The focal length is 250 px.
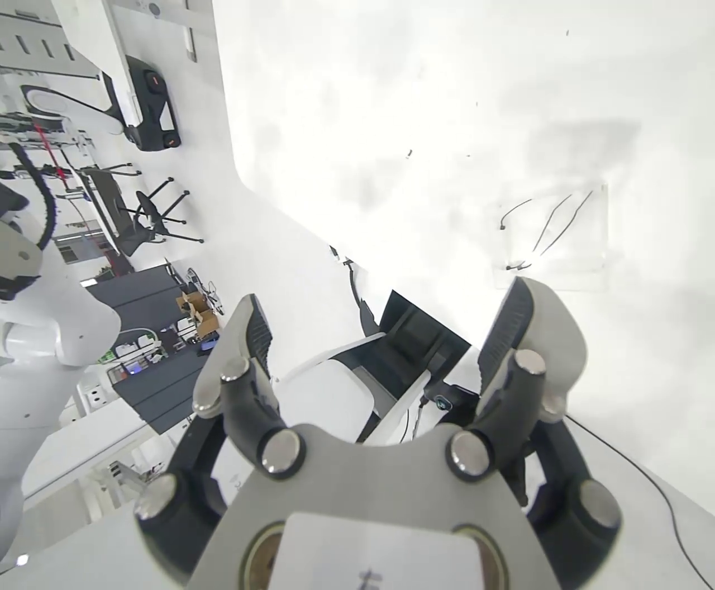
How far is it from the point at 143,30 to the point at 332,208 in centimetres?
298.8

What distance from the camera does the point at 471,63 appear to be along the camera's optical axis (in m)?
0.244

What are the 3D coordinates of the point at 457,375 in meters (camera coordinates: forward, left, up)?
(0.849, -0.267, -0.343)

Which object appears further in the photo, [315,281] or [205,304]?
[205,304]

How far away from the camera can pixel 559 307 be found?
8.1 centimetres

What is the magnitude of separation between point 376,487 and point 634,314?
1.000 feet

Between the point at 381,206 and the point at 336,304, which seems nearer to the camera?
the point at 381,206

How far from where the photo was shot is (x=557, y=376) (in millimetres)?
70

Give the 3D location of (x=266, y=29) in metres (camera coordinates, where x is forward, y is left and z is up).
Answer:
(0.389, 0.175, 0.384)

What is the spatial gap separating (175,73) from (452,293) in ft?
9.218

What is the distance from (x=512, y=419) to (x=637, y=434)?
352mm

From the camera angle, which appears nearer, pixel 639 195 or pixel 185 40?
pixel 639 195

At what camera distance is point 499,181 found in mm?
267

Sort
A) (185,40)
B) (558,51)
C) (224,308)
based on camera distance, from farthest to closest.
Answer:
(224,308) > (185,40) > (558,51)

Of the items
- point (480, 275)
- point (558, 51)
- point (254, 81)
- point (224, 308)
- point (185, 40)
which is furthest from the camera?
point (224, 308)

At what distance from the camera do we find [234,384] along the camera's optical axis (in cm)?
7.6

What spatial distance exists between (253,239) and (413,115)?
7.637ft

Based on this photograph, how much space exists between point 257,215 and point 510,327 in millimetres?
2305

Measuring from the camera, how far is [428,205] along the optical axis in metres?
0.332

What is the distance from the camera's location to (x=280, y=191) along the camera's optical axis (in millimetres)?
535

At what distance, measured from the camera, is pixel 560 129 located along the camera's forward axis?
0.728 feet

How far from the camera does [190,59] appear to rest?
172.9 centimetres

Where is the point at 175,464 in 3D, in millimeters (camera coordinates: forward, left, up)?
(68, 56, -52)
